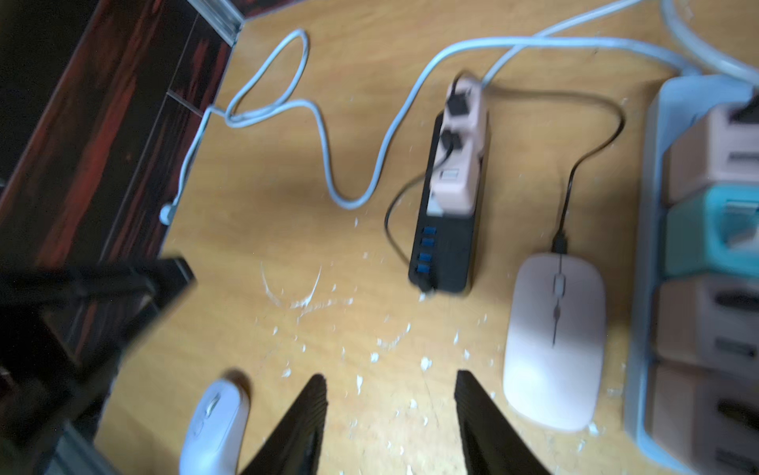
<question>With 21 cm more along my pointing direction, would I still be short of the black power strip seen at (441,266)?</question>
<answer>no</answer>
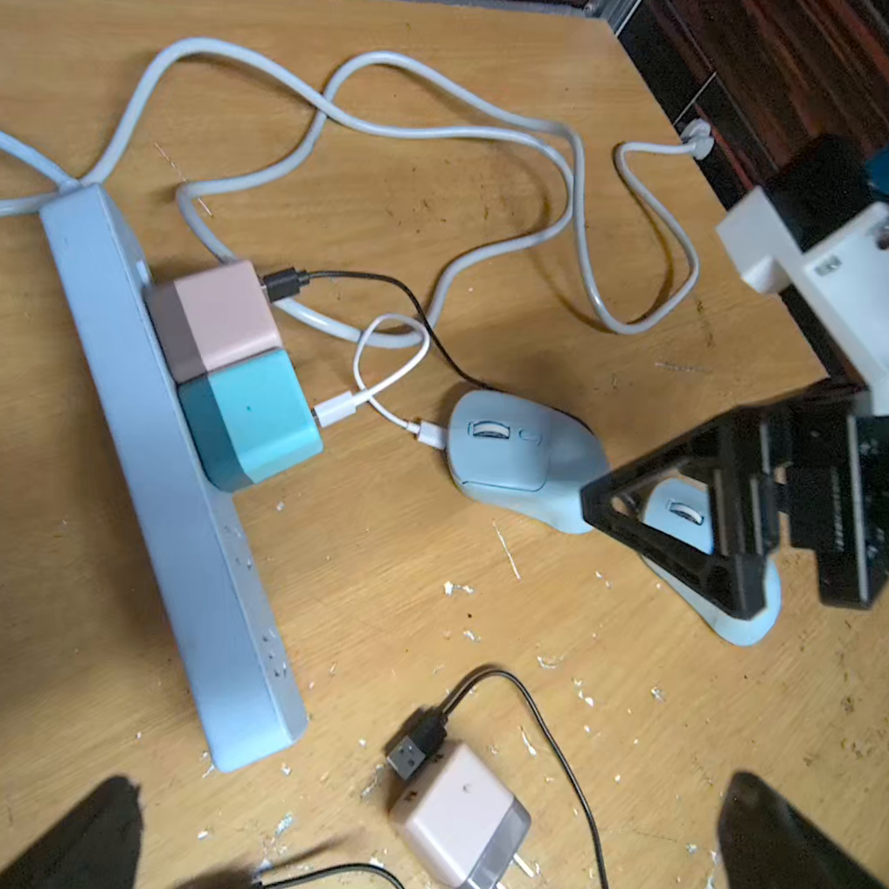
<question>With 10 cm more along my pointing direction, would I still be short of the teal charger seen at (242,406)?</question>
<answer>yes</answer>
